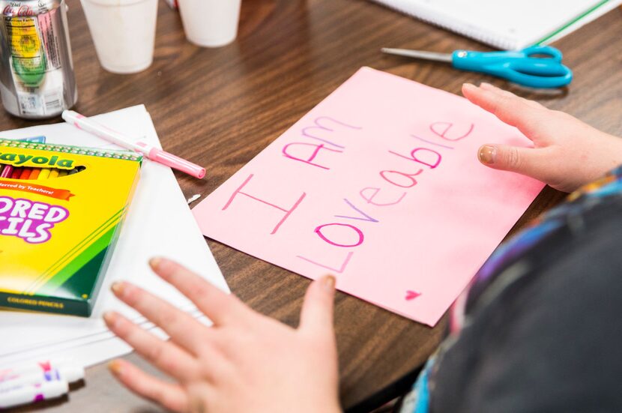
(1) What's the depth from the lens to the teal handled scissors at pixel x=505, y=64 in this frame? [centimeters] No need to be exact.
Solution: 101 centimeters
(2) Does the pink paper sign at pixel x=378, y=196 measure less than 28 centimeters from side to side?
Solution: Yes
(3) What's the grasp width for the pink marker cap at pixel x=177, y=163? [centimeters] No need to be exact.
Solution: 1 centimeter
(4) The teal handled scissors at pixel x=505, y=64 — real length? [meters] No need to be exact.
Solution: 0.19 meters
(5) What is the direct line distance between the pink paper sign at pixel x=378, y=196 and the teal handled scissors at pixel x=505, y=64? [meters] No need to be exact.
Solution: 0.24 meters
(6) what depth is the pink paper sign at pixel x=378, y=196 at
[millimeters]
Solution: 854 millimeters
